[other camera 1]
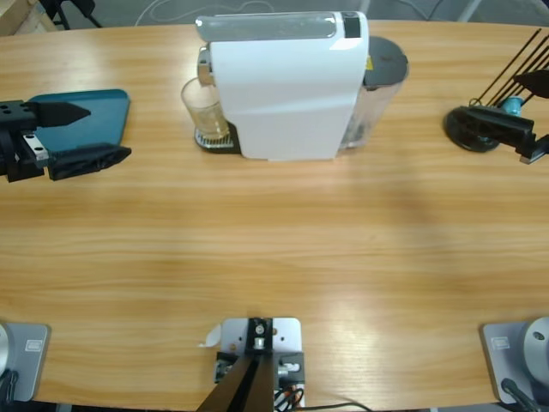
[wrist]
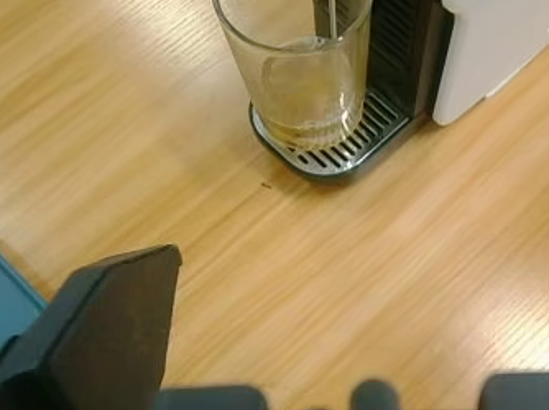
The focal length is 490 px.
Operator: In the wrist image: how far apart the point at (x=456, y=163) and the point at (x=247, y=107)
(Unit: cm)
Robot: about 14.5 centimeters
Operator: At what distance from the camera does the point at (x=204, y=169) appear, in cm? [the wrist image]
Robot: about 33.5 centimeters
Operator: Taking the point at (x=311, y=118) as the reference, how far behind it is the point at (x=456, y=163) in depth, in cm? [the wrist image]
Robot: about 4.1 centimeters
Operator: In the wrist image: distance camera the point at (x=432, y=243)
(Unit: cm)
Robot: about 29.0 centimeters
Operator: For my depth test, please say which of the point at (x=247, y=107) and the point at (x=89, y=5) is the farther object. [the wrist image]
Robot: the point at (x=89, y=5)
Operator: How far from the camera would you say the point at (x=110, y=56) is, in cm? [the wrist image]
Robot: about 38.5 centimeters
